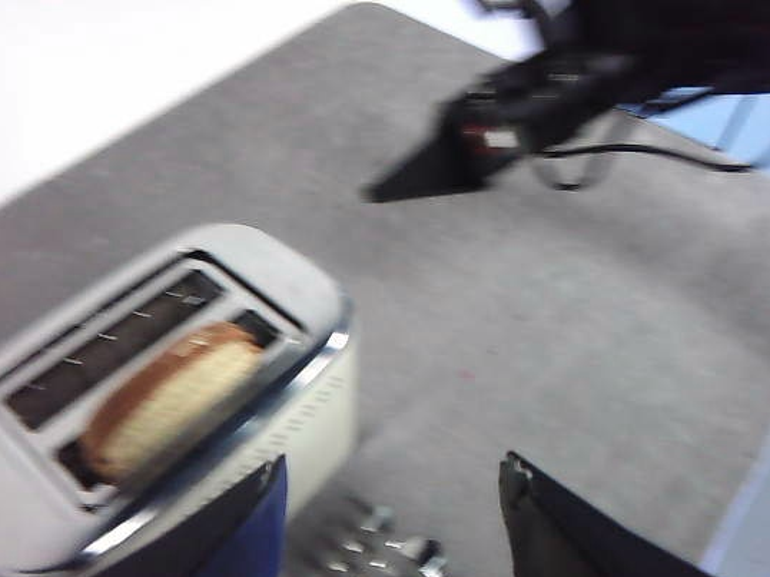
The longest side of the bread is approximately 11.2 centimeters.
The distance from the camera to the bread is 37.0 centimeters.
